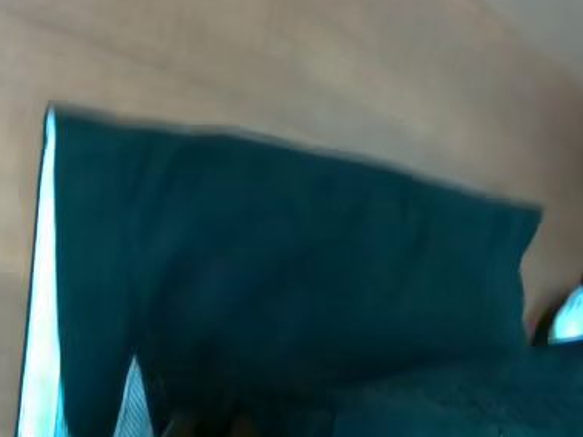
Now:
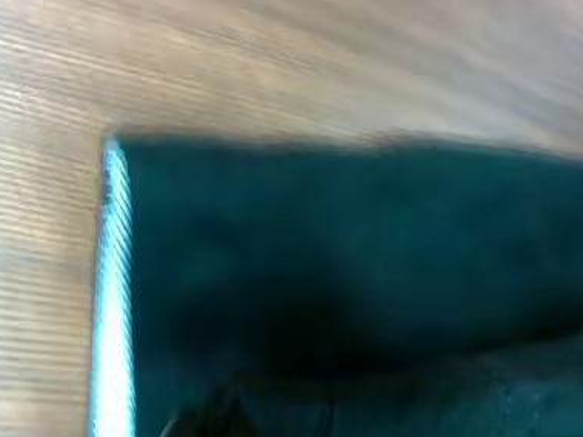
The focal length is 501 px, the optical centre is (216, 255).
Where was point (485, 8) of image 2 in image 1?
[260, 62]
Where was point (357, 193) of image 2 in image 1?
[187, 156]
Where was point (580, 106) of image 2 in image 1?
[325, 120]
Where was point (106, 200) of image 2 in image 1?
[44, 146]
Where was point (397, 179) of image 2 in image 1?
[211, 150]
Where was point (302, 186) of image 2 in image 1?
[154, 149]
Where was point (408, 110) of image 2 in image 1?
[216, 113]
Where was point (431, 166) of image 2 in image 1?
[231, 145]
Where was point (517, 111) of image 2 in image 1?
[285, 120]
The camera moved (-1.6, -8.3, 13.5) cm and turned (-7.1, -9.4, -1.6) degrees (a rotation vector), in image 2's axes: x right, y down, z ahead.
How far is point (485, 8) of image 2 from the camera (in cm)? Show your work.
Same point in image 1: (260, 62)
Lens distortion: small
With the camera's turn undone = (260, 62) rotated by (7.1, 9.4, 1.6) degrees = (357, -18)
Parallax in x = 357 - 485 = -128 px
Pixels from centre = 357 - 216 = 141 px
Depth = (focal length * move right - pixels from centre * move ahead) / parallax = (501 * (-1.6) - 141 * 13.5) / (-128) = (-801.6 - 1903.5) / (-128) = -2705.1 / (-128) = 21.1 cm
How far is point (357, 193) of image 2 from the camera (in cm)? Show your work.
Same point in image 1: (187, 156)
Lens distortion: small
With the camera's turn undone = (187, 156) rotated by (7.1, 9.4, 1.6) degrees = (274, 89)
Parallax in y = 89 - 193 = -104 px
Pixels from centre = 89 - 255 = -166 px
Depth = (focal length * move down - pixels from centre * move ahead) / parallax = (501 * (-8.3) - (-166) * 13.5) / (-104) = (-4158.3 - (-2241)) / (-104) = -1917.3 / (-104) = 18.4 cm
